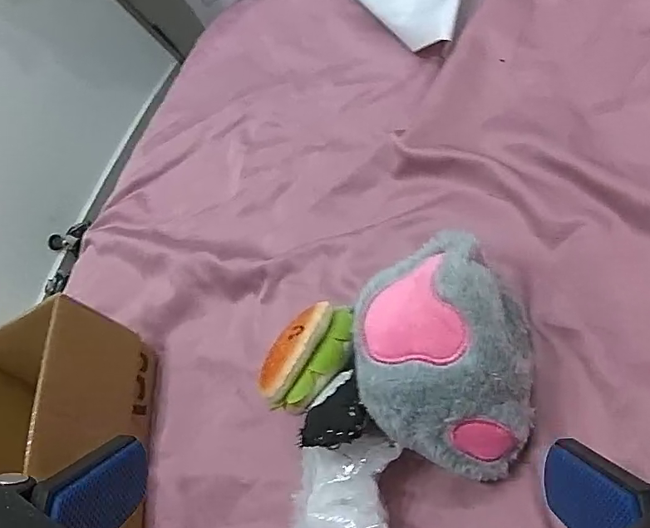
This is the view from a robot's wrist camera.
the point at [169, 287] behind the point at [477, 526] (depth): 22 cm.
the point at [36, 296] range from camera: 143 cm.
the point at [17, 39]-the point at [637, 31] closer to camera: The point at [637, 31].
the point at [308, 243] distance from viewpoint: 39 cm.
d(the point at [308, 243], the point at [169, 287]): 12 cm.
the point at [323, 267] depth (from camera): 38 cm.
